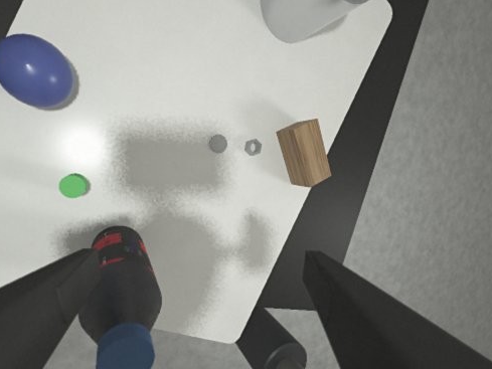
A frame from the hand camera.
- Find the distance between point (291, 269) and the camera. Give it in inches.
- The depth is 16.4 inches.
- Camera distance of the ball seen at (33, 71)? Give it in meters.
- 0.196 meters, roughly.
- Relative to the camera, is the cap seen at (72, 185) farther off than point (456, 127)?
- No.
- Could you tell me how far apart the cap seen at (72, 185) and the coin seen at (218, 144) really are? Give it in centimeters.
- Roughly 17.0 centimeters in a straight line.
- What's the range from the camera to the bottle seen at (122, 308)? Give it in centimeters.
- It's 14.9 centimeters away.
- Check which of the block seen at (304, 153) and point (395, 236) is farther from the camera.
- Point (395, 236) lies farther out.
